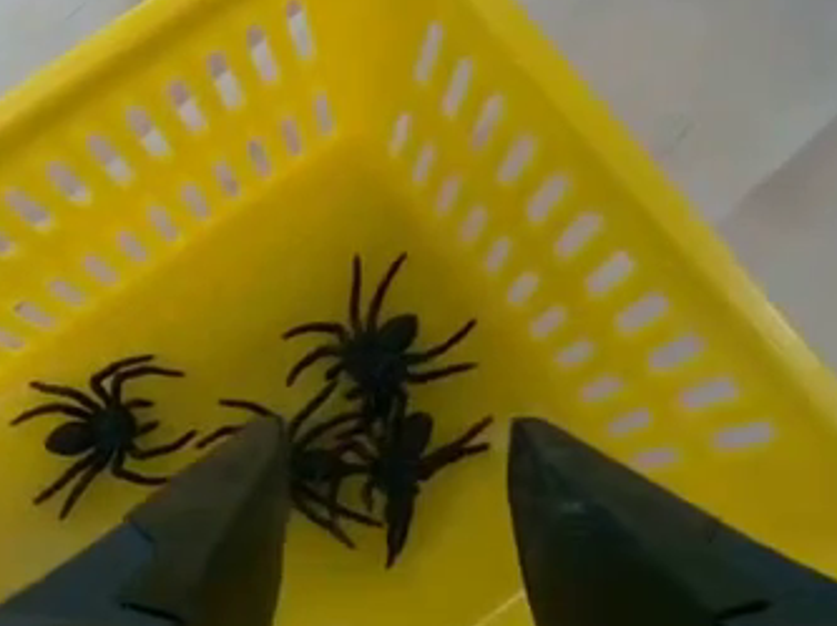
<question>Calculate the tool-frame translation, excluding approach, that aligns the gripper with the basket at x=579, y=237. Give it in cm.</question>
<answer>Move the gripper 2.5 centimeters right and 2.7 centimeters up.</answer>
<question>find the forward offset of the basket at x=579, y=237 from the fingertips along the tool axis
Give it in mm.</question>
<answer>I'd say 16 millimeters.</answer>
